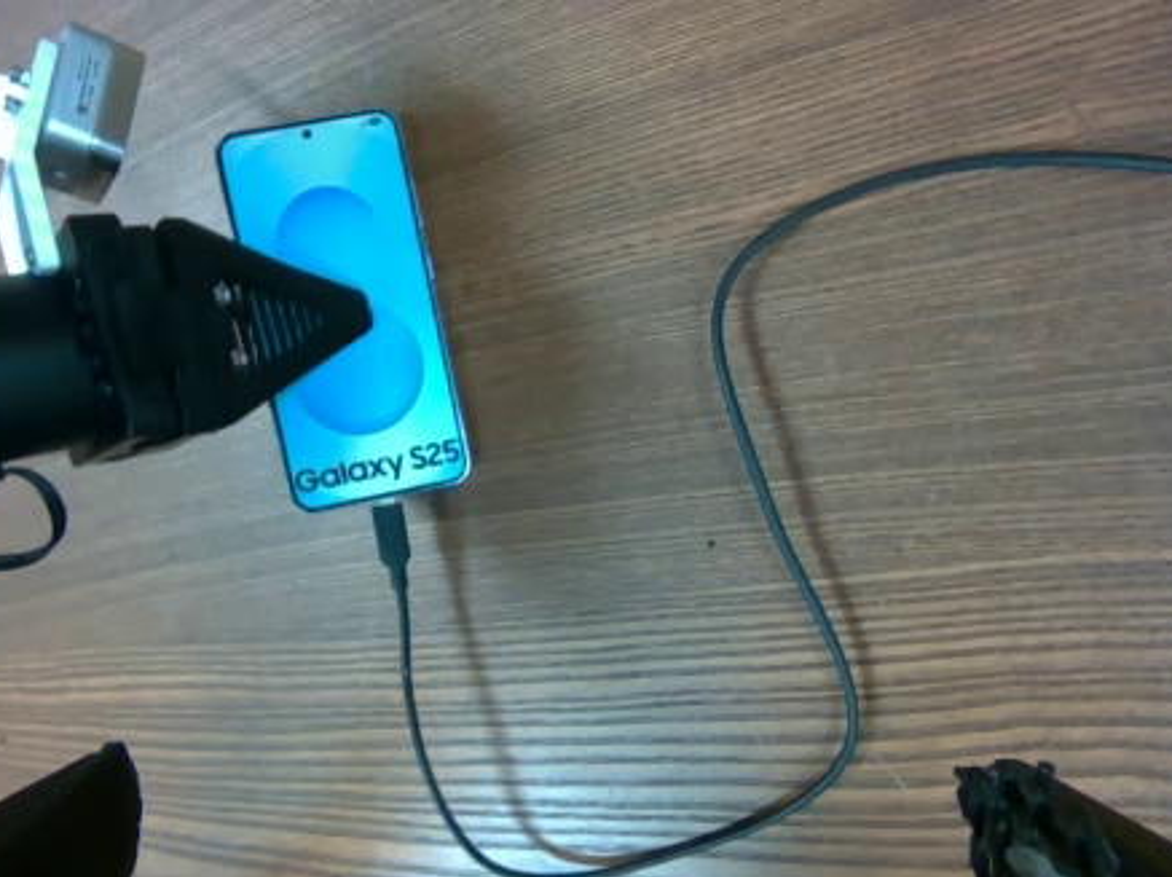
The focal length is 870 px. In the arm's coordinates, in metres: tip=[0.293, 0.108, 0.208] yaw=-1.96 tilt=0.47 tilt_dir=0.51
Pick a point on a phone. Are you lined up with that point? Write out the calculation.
Phone: pixel (317, 186)
Going straight down, the gripper lands at: (802, 500)
Offset right in the picture ≈ -0.173 m
Offset up in the picture ≈ 0.109 m
Picture right, in the arm's axes = (cos(yaw), sin(yaw)) = (cos(-1.96), sin(-1.96)) = (-0.379, -0.925)
Picture up, in the arm's axes = (-sin(yaw), cos(yaw)) = (0.925, -0.379)
Move = offset right × picture right + offset up × picture up = -0.173 × (-0.379, -0.925) + 0.109 × (0.925, -0.379) = (0.166, 0.119) m
Goal = tip + move = (0.293, 0.108) + (0.166, 0.119) = (0.459, 0.227) m
Distance to move = √(0.166² + 0.119²) = 0.204 m
Lined up (within 0.02 m)? 0.204 ≥ 0.02, so no
